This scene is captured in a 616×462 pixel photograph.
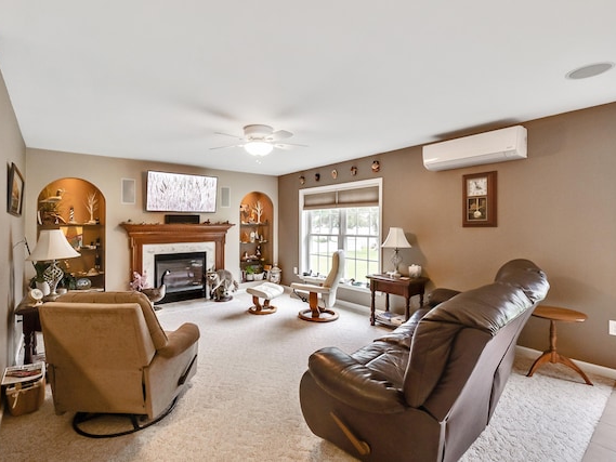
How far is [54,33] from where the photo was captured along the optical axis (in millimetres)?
1768

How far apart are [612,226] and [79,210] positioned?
6.73m

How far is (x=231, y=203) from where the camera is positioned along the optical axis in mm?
6263

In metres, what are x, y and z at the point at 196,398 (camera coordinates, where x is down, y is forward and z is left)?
(1.33, 2.54, 0.89)

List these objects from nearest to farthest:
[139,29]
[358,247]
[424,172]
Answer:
1. [139,29]
2. [424,172]
3. [358,247]

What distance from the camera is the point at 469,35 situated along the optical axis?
6.10 ft

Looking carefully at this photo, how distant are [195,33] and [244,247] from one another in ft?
17.4

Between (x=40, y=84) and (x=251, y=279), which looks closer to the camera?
(x=40, y=84)

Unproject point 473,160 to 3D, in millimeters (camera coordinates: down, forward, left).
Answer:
(-767, 3588, -1800)

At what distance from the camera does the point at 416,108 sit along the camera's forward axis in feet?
9.90

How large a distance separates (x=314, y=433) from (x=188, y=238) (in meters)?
4.39

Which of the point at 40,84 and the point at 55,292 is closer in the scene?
the point at 40,84

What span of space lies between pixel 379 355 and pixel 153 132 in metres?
3.34

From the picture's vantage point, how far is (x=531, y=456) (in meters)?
1.98

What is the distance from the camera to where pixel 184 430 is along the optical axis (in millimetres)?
2156

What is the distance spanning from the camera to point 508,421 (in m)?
2.31

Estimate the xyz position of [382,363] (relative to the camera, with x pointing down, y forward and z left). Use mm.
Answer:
(882, 2182, -496)

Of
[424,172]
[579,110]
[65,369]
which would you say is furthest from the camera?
[424,172]

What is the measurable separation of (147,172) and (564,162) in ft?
18.0

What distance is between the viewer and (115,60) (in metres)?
2.08

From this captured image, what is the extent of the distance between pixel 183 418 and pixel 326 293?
8.62 ft

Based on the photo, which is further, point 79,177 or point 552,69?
point 79,177

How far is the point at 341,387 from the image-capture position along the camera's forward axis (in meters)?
1.70
